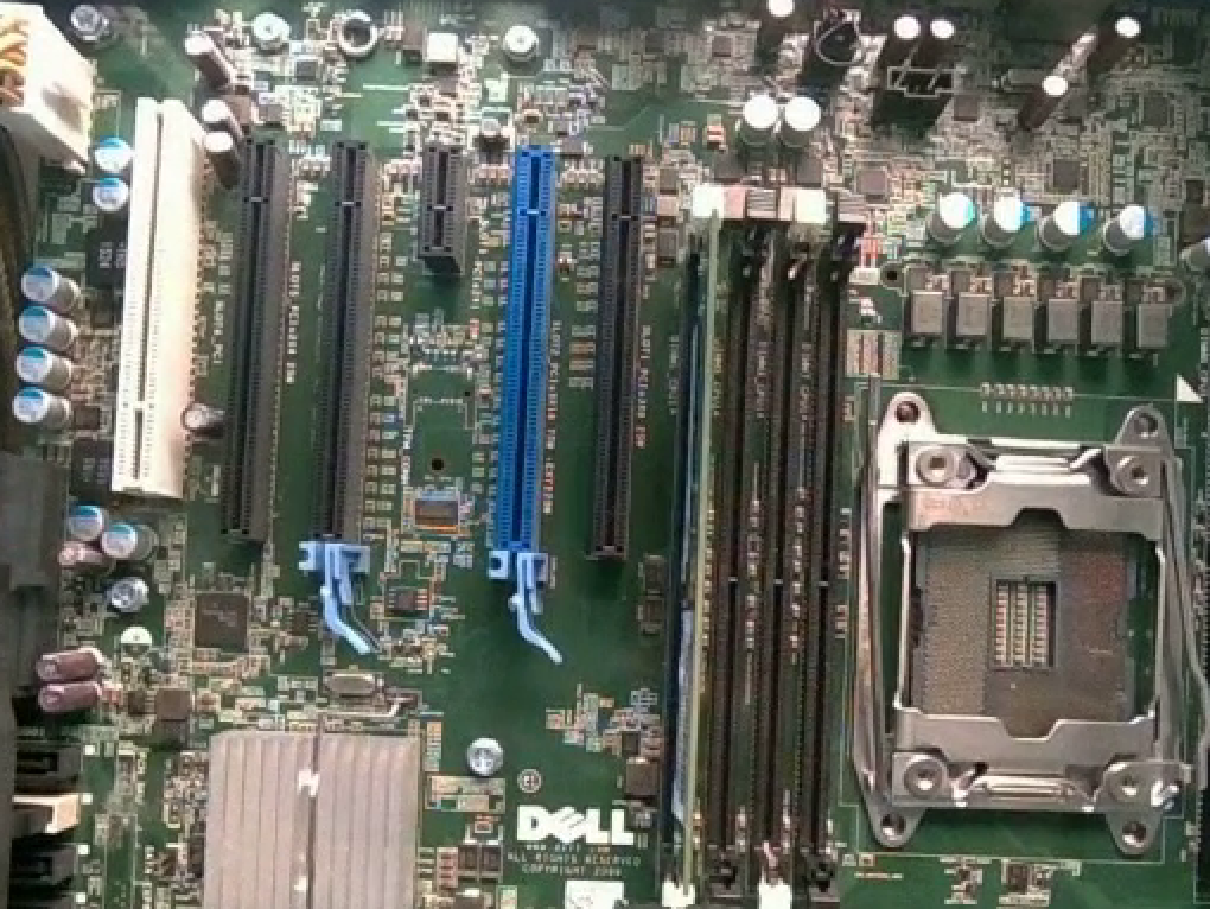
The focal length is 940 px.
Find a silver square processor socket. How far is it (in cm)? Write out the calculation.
Pixel: (1028, 615)
Opposite edges: (1029, 809), (1039, 444)
Size in the image = √((1039 - 1029)² + (809 - 444)²) = 365 px
Real size ≈ 8.3 cm
Depth = focal length × real size / size in the image = 940 × 8.3 / 365 = 21.4 cm
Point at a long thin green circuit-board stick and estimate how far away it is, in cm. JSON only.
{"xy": [691, 589], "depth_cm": 19.4}
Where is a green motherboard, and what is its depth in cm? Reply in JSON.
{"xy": [468, 708], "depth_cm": 21.3}
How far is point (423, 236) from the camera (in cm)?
20.7
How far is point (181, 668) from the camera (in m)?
0.21
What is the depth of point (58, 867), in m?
0.20
